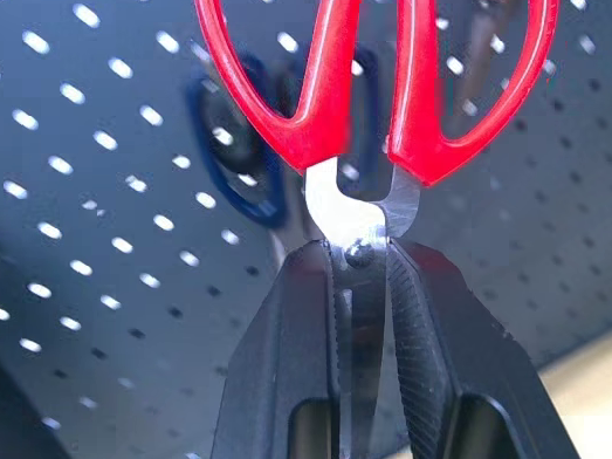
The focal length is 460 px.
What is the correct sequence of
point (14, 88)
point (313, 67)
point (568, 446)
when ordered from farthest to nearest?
1. point (14, 88)
2. point (313, 67)
3. point (568, 446)

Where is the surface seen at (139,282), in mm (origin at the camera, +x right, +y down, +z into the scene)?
(-86, 27, 241)

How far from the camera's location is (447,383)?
62 mm

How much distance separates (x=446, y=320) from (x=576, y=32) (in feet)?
0.70

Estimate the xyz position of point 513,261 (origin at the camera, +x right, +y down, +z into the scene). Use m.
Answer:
(0.124, 0.019, 0.272)

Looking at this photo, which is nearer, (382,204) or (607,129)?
(382,204)

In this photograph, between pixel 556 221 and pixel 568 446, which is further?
pixel 556 221

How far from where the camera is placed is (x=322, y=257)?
89 mm

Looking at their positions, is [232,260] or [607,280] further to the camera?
[607,280]

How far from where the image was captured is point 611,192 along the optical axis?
262 mm

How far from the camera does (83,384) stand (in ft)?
0.88

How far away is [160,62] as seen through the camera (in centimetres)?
19.4

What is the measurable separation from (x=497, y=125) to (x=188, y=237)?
0.17m

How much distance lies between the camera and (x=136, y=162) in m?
0.21

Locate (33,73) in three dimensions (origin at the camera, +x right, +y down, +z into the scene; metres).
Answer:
(-0.113, -0.065, 0.190)

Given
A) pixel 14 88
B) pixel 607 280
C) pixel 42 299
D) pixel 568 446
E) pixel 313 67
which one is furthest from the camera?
pixel 607 280

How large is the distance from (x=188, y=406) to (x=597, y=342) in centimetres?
27.7

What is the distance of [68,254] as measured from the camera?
0.751 feet

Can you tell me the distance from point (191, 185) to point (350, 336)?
0.14 metres

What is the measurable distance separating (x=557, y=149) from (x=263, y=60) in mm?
164

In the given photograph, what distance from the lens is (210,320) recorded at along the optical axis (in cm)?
25.8

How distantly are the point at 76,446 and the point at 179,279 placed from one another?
0.456 ft

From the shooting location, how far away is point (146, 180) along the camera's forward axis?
215mm
